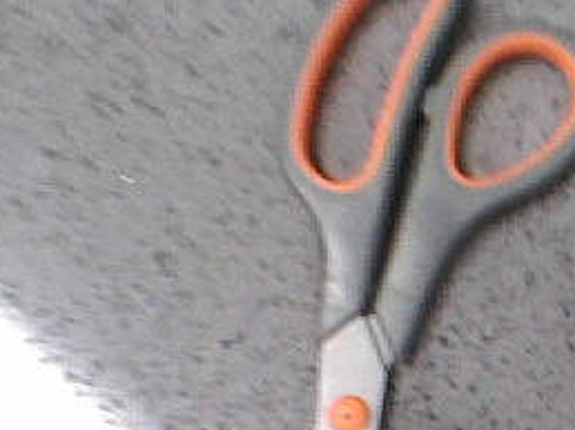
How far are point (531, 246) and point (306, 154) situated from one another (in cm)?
6.1

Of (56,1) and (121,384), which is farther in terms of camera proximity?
(56,1)

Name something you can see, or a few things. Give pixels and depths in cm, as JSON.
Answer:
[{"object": "scissors", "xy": [393, 292], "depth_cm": 26.2}]

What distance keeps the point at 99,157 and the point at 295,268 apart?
2.37 inches

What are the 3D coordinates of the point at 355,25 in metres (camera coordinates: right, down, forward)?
(0.018, -0.050, 0.288)

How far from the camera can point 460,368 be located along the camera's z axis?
266 mm

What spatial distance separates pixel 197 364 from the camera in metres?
0.274

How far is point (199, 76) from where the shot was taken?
0.961 feet

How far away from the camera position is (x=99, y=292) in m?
0.282

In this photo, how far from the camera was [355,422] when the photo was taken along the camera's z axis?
0.847ft

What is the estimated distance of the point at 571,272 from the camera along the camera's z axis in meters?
0.269

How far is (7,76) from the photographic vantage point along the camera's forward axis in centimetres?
29.9

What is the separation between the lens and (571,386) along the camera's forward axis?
261mm

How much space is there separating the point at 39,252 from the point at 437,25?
11.7cm

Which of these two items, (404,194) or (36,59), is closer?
(404,194)

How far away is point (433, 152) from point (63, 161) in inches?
3.83

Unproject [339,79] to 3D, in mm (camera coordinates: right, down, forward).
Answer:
(14, -36, 287)
